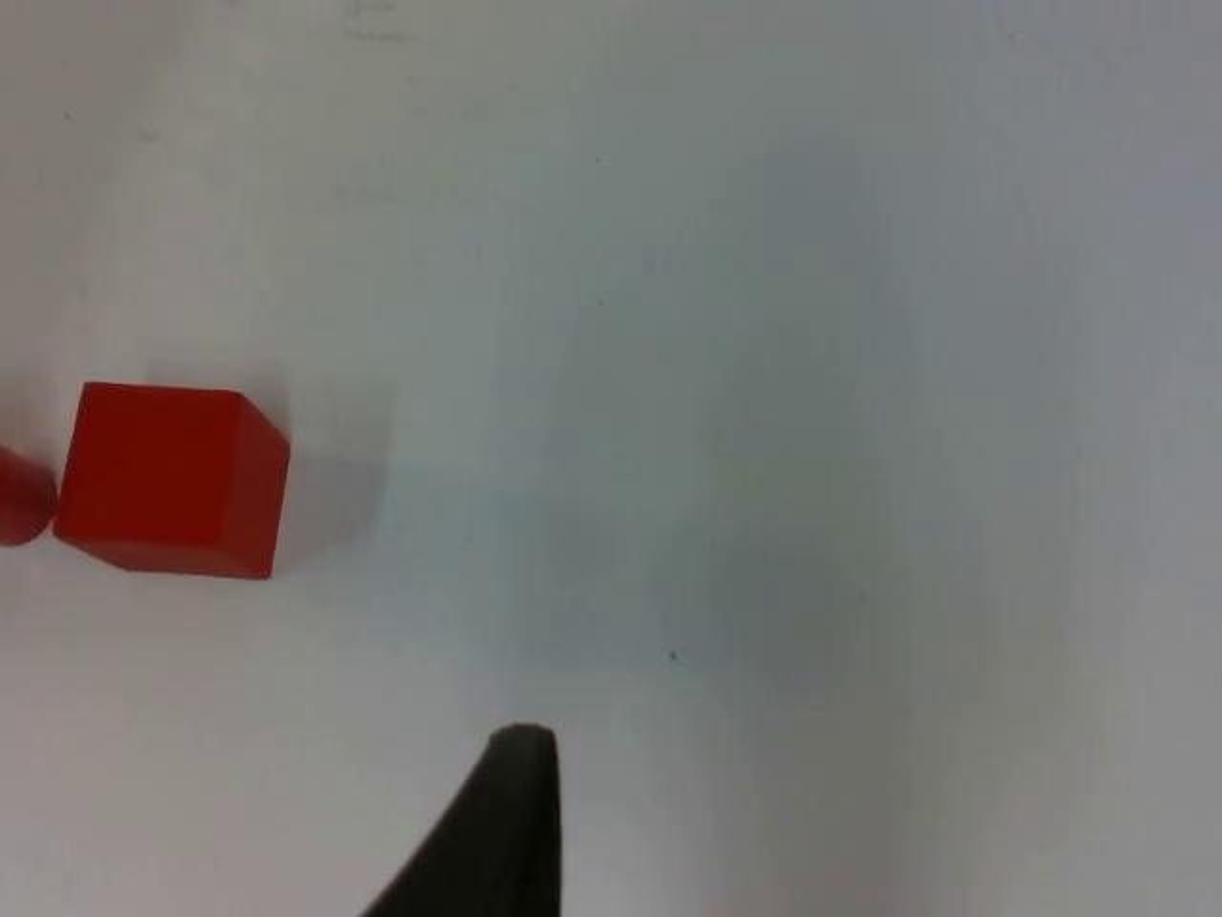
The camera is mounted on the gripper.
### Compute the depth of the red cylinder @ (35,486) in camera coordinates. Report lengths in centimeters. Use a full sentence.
The distance between the lens and the red cylinder @ (35,486) is 37.4 cm.

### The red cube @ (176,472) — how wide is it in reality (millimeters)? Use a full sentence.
The real-world width of the red cube @ (176,472) is close to 63 mm.

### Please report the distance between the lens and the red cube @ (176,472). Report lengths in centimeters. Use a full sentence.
Looking through the camera, the red cube @ (176,472) is about 33.6 cm away.

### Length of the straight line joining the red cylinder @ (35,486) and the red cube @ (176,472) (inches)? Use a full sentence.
The direct distance between the red cylinder @ (35,486) and the red cube @ (176,472) works out to 2.8 in.

